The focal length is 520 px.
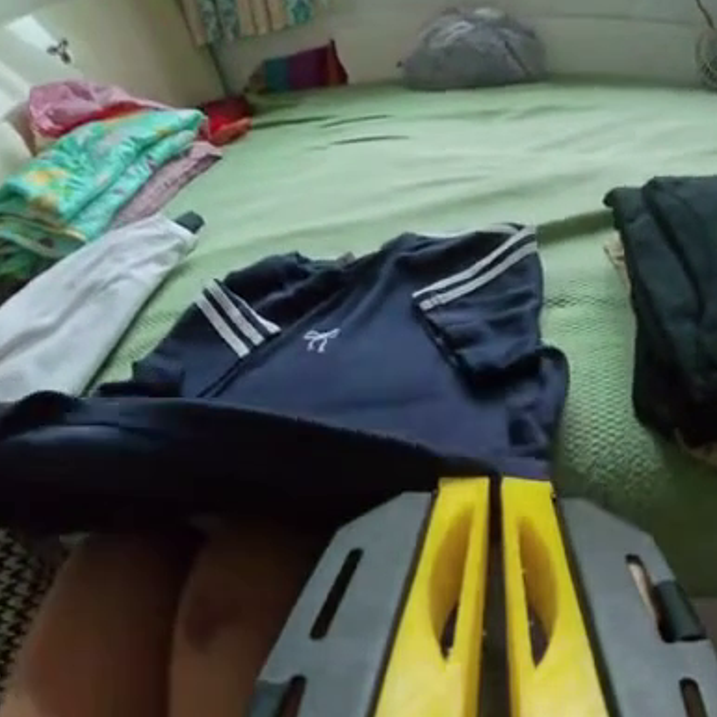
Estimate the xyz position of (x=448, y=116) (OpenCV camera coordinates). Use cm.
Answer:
(18.1, -58.3, 119.7)

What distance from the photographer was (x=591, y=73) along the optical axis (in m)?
1.418

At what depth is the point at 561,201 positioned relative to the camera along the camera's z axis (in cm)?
67.6

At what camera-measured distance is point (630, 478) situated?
1.093ft

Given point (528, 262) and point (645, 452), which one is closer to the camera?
point (645, 452)

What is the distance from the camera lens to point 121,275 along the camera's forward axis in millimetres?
719

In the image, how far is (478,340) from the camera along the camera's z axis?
466 mm

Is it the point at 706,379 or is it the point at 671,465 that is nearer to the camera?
the point at 706,379

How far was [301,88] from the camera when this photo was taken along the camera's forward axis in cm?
180.3

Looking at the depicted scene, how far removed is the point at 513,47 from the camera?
138.9 cm

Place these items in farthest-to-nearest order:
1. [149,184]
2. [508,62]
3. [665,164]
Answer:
[508,62] > [149,184] > [665,164]

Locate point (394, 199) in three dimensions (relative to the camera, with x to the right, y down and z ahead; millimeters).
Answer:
(46, -237, 782)

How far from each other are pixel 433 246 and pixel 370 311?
112mm

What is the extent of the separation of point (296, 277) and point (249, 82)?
1.568 m

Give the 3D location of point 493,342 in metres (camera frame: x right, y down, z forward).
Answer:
(0.119, -0.017, 0.460)

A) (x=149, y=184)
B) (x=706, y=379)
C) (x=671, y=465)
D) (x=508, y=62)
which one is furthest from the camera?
(x=508, y=62)

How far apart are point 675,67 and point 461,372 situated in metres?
1.483

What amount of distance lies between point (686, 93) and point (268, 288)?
1265 millimetres

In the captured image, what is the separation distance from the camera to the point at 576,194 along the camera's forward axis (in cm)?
68.6

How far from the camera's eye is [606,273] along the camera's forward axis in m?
0.510

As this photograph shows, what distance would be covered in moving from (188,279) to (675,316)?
62.7 cm

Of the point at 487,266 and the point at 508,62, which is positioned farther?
the point at 508,62

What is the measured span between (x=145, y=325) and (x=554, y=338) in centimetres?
51.3
